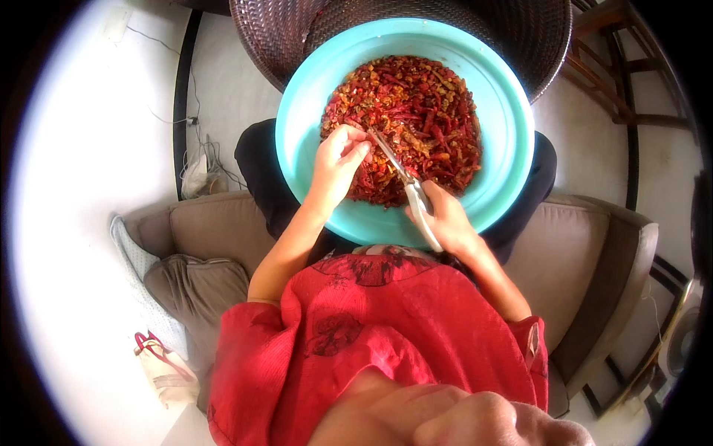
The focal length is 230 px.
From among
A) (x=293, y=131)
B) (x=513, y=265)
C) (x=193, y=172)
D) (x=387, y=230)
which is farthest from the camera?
(x=193, y=172)

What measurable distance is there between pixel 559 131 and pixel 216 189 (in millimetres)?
1532

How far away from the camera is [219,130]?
2.774 feet

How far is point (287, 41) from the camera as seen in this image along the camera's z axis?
1.091ft

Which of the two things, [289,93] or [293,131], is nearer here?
[289,93]

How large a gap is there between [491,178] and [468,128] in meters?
0.098

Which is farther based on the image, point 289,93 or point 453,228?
point 453,228

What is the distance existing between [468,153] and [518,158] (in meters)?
0.113

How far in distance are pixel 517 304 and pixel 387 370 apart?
0.284 meters

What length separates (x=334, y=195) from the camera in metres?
0.304

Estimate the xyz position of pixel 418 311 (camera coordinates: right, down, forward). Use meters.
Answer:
(0.068, 0.100, 0.252)

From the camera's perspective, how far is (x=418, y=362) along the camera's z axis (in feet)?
0.638

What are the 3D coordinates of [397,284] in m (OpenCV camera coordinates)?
(0.046, 0.074, 0.289)

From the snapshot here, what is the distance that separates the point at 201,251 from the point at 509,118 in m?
0.831

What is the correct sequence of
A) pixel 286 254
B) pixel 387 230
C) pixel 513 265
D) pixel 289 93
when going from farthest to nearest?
pixel 513 265
pixel 387 230
pixel 286 254
pixel 289 93

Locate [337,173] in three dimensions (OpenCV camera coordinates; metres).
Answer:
(-0.032, -0.070, 0.292)

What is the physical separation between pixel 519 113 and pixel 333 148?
0.259 metres

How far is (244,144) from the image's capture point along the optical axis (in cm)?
37.4

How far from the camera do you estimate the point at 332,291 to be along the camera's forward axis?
0.907 ft

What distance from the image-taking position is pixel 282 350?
187mm

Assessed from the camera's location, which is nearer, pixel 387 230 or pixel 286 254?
pixel 286 254

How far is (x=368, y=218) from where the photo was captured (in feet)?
1.378

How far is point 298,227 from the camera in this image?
0.317 metres
